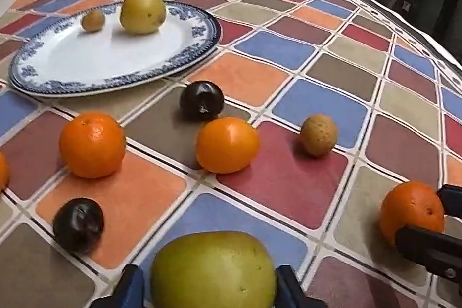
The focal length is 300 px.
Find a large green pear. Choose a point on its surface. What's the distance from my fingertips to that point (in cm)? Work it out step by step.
Where the fingertips would meet: pixel (207, 274), depth ≈ 13.1 cm
Large green pear: pixel (213, 288), depth ≈ 9.4 cm
Forward = object depth - fingertip depth = 9.4 - 13.1 = -3.7 cm
Right of the fingertips ≈ 0.2 cm
Down from the fingertips ≈ -0.5 cm
Distance = √(forward² + right² + down²) = √((-3.7)² + 0.2² + (-0.5)²) = 3.7 cm
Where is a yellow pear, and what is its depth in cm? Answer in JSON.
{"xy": [142, 12], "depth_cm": 25.7}
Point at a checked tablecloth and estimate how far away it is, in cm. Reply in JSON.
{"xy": [285, 76], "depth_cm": 24.7}
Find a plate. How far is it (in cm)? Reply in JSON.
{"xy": [92, 67], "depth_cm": 24.5}
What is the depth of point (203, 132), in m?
0.162
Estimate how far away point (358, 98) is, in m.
0.237
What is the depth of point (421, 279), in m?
0.139
